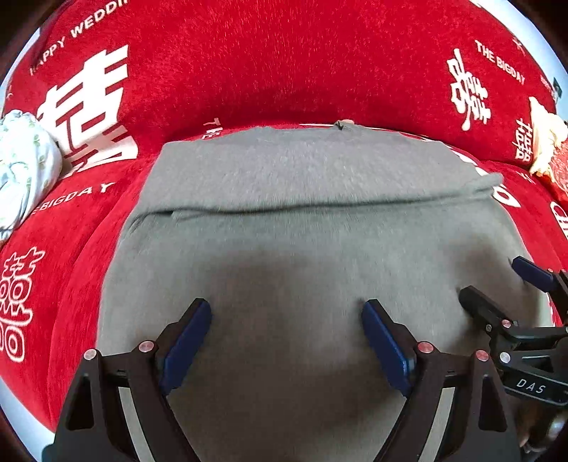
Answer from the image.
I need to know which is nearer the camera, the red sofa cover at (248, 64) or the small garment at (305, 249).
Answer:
The small garment
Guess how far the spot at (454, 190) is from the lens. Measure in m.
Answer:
0.193 m
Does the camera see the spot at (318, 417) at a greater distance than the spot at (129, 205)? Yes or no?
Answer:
No
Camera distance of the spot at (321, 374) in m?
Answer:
0.097 m
